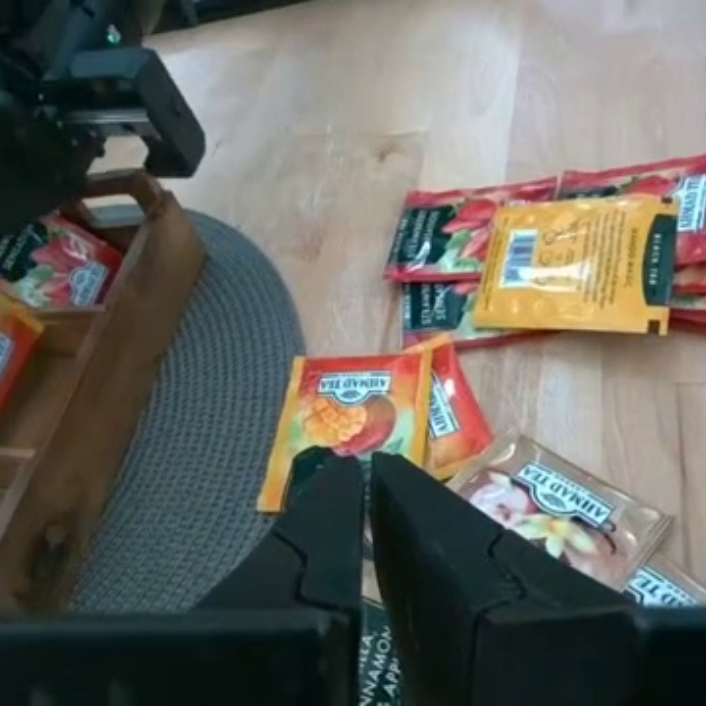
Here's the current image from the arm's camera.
[request] If an object sitting exactly at the photo's centre swapped places with the white logo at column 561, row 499, which way would the white logo move, right or left?
[reply] left
[request] Which side of the top red sachet at column 440, row 248 is the white logo not on, left or right?
[reply] left
[request] If the gripper needs to retreat from the top red sachet at column 440, row 248, does it go left or right from the camera's viewpoint?
[reply] left
